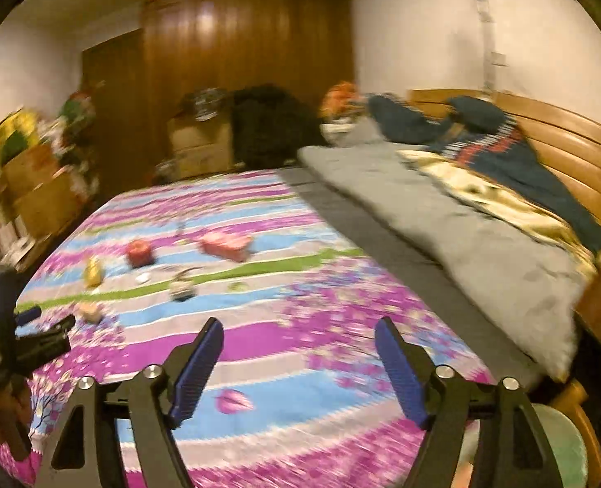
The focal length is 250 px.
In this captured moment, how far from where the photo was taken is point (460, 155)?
2.268 ft

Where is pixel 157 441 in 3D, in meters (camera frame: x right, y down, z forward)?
(-0.037, 0.050, 0.042)

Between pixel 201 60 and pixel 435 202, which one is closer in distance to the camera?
pixel 435 202

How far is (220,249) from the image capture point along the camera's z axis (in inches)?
22.35

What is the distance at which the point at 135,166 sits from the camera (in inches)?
81.24

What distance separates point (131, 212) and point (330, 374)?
1.005 m

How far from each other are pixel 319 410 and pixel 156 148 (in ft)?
7.598

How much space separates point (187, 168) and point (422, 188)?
1.548m

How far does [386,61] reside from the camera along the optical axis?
5.167 feet

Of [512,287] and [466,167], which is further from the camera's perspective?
[466,167]

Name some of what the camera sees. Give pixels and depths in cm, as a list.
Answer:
- bedspread (300, 389): 28.0 cm

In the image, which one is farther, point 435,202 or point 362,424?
point 435,202

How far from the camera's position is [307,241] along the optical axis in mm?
636

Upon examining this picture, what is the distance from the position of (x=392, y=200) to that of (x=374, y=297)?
36.0 cm

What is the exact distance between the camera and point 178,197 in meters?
1.027

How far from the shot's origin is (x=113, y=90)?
165.1 cm

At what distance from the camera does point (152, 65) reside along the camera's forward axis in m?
1.481

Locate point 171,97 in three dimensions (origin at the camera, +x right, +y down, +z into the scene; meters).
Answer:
(-1.098, -1.264, 1.689)
